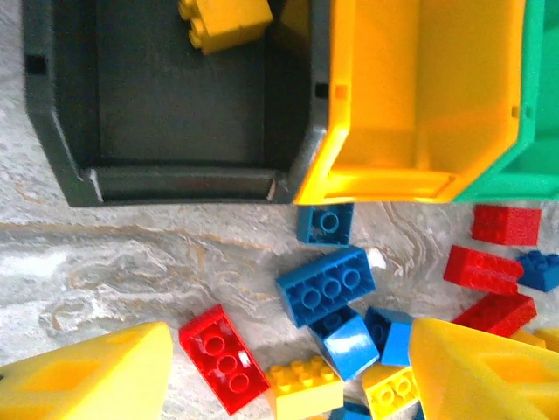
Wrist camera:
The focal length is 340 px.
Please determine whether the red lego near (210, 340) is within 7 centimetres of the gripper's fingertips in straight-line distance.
No.
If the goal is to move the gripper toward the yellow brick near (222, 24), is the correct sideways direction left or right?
Left.
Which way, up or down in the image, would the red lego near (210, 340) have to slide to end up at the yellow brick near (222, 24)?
Up.
